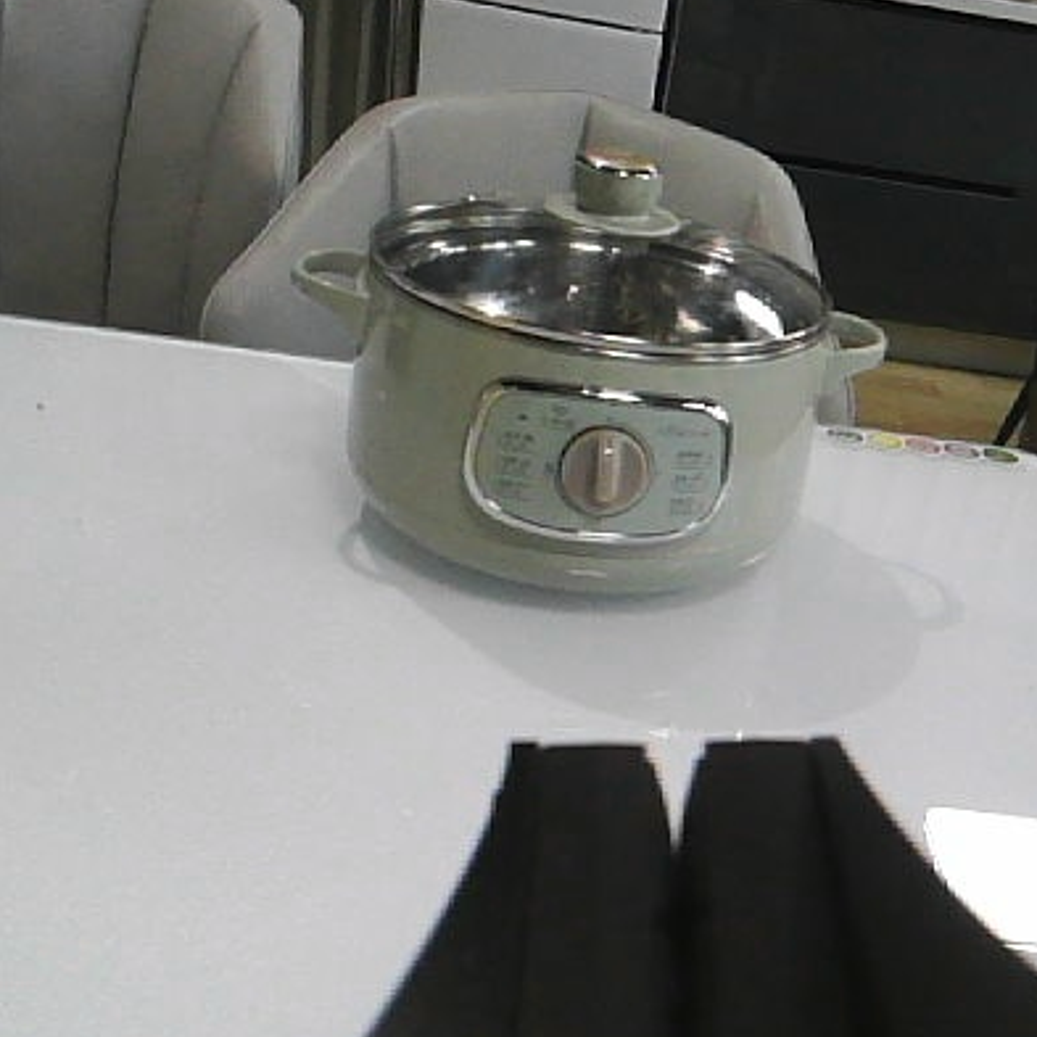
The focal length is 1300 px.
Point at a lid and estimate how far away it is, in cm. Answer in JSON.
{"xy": [684, 294], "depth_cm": 62.3}
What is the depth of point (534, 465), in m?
0.580
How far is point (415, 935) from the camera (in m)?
0.428
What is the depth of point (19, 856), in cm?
43.6
